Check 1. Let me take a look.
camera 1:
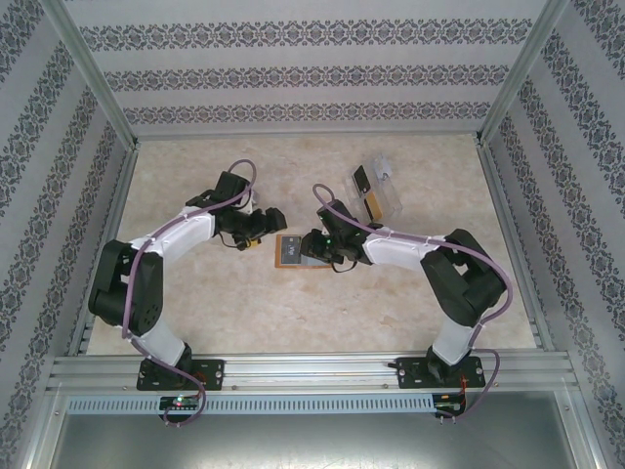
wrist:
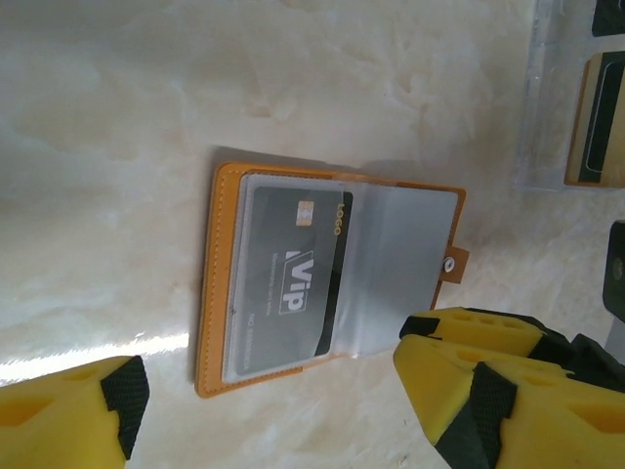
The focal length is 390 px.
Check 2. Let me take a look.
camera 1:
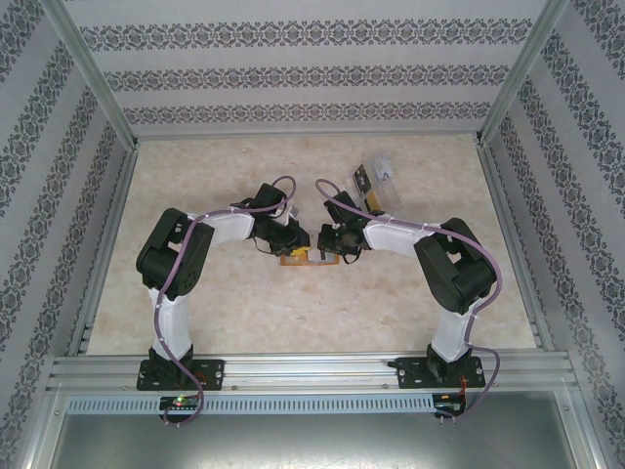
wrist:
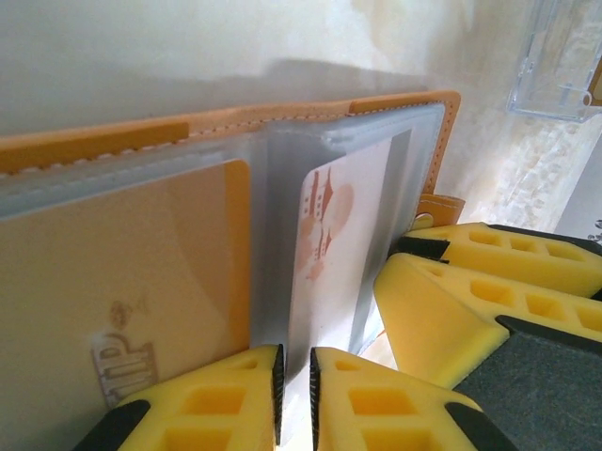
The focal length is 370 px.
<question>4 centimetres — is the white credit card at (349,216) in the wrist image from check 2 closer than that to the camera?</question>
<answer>nope</answer>
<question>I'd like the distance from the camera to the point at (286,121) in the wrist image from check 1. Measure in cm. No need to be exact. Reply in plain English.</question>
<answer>From the lens, the point at (286,121) in the wrist image from check 1 is about 17 centimetres away.</answer>
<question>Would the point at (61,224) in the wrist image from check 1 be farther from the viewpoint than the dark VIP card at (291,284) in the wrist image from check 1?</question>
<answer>nope</answer>
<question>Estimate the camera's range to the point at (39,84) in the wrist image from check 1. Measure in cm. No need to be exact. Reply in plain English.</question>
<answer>The range from the camera to the point at (39,84) in the wrist image from check 1 is 11 centimetres.</answer>
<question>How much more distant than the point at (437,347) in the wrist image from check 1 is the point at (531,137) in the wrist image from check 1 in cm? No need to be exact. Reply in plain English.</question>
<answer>The point at (531,137) in the wrist image from check 1 is more remote from the camera than the point at (437,347) in the wrist image from check 1 by 12 centimetres.</answer>
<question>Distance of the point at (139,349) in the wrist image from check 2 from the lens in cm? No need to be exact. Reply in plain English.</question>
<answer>From the lens, the point at (139,349) in the wrist image from check 2 is about 7 centimetres away.</answer>
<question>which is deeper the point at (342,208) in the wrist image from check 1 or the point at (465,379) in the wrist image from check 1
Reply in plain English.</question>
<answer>Of the two, the point at (342,208) in the wrist image from check 1 and the point at (465,379) in the wrist image from check 1, the farther is the point at (342,208) in the wrist image from check 1.</answer>
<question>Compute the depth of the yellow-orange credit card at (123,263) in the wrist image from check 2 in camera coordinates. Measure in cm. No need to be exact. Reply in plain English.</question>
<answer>The distance between the lens and the yellow-orange credit card at (123,263) in the wrist image from check 2 is 6 centimetres.</answer>
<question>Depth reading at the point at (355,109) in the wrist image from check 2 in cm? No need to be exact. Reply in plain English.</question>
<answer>The point at (355,109) in the wrist image from check 2 is at a depth of 9 centimetres.</answer>
